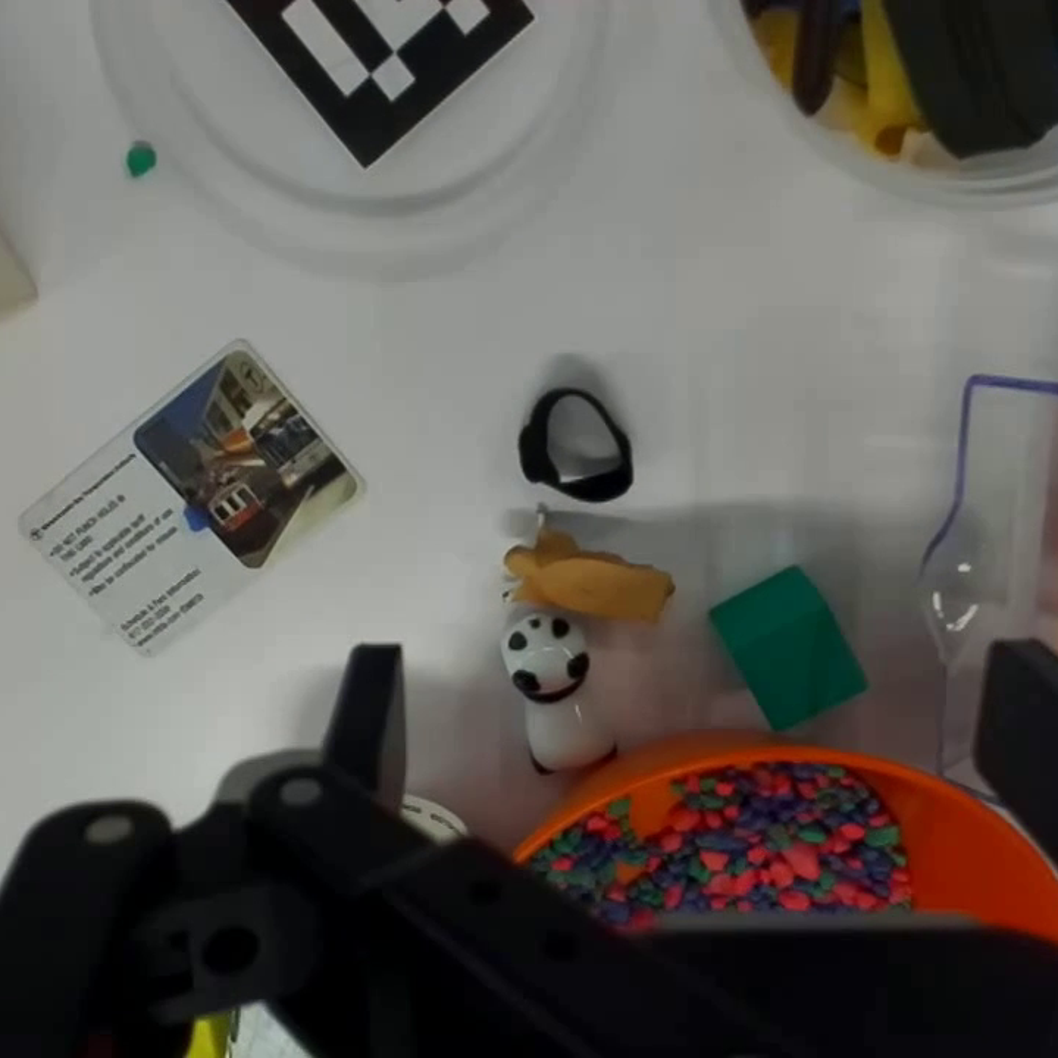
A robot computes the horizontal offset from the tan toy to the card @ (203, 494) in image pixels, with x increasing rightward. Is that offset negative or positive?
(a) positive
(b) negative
(b)
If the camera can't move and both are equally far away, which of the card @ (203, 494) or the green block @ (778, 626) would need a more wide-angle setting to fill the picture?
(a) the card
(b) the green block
(a)
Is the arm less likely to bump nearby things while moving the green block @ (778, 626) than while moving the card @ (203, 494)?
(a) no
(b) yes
(b)
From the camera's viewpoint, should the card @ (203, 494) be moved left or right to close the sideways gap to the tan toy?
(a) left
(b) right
(b)
